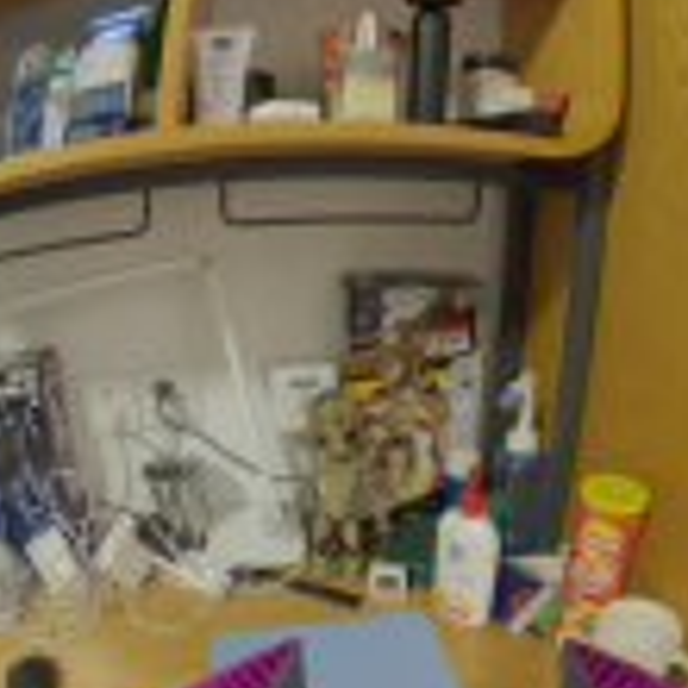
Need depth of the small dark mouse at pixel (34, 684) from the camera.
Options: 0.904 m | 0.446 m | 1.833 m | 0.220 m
0.446 m
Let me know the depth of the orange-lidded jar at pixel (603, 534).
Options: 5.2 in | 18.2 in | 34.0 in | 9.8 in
18.2 in
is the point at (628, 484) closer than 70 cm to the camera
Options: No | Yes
Yes
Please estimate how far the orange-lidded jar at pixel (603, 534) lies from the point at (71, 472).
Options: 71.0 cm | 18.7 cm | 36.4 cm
71.0 cm
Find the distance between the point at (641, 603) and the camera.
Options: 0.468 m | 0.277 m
0.468 m
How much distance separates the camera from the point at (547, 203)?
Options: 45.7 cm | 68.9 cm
68.9 cm
